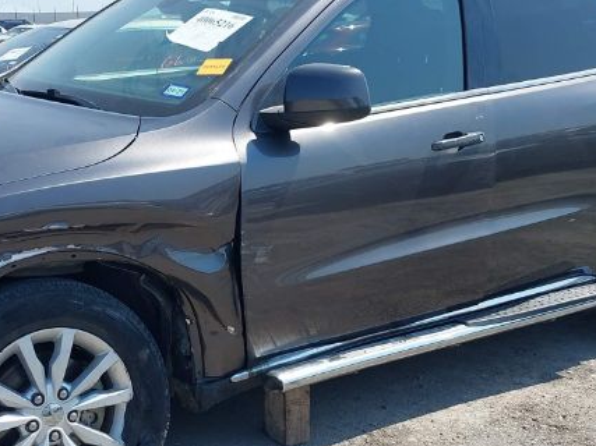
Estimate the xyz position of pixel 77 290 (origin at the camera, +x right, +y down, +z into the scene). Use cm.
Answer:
(-69, 21, 311)

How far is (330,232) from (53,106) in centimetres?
110

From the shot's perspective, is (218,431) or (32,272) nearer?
(32,272)

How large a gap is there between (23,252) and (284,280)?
970 millimetres

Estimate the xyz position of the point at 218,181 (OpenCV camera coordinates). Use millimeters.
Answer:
(-265, -137, 3338)

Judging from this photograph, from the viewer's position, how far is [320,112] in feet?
11.2

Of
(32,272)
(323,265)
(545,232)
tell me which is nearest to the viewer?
(32,272)

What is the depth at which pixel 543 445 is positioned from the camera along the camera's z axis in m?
4.03

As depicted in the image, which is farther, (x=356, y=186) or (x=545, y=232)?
(x=545, y=232)

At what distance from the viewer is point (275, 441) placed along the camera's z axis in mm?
3934

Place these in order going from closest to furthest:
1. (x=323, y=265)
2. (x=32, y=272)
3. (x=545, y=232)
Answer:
1. (x=32, y=272)
2. (x=323, y=265)
3. (x=545, y=232)

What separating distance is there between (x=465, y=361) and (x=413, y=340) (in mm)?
1019

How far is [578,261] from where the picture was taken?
15.4ft

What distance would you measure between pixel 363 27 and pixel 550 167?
3.50 feet

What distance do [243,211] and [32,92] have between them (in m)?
1.12

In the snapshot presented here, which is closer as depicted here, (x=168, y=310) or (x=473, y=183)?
(x=168, y=310)

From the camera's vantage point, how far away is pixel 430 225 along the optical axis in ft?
13.0

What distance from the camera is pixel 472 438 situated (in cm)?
406

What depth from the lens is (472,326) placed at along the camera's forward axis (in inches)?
164

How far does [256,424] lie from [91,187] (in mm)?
1470

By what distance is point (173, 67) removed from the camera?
12.4 feet

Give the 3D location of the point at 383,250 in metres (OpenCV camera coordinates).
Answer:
(0.32, 0.10, 3.82)

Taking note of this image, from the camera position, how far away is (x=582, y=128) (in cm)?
446
